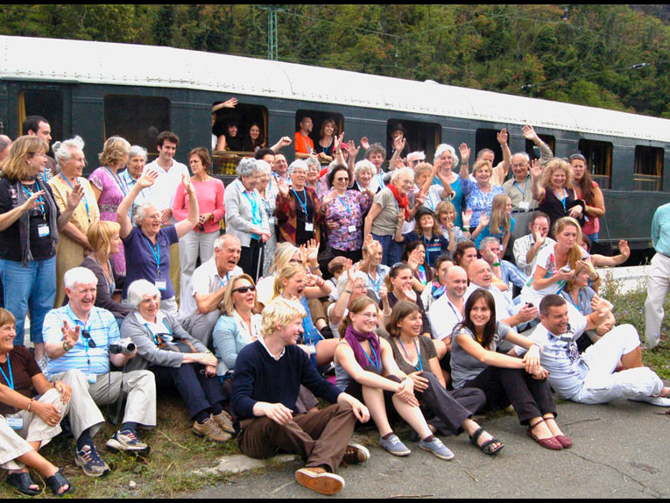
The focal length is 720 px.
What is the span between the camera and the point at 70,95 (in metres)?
8.55

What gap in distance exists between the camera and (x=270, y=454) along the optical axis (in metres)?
4.97

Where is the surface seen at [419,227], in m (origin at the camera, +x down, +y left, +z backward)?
(-0.27, -0.95, -8.10)

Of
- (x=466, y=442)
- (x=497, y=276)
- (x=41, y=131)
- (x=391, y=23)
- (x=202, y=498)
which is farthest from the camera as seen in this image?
(x=391, y=23)

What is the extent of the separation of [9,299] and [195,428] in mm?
1783

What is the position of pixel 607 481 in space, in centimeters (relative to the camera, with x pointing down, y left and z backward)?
(159, -188, -501)

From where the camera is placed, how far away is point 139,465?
4.80m

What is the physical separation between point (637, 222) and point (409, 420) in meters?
11.4

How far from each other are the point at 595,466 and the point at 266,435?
2.40 metres

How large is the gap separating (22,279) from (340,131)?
19.9 ft

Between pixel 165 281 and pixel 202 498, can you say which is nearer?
pixel 202 498

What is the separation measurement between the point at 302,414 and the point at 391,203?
3.43 meters

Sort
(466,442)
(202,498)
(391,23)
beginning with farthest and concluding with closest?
(391,23) → (466,442) → (202,498)

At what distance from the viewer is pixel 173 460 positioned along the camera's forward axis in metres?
4.95

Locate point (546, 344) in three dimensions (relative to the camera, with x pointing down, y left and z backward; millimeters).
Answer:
(808, -1827, -6269)

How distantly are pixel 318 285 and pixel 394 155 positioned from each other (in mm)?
3494

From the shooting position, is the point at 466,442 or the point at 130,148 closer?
the point at 466,442

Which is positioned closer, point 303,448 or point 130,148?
point 303,448

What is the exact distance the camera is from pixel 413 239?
8.14 m

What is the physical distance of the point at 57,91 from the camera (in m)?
8.48

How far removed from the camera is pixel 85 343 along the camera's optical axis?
5.14 metres

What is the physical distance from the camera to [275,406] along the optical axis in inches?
184

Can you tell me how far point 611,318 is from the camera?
7144 mm
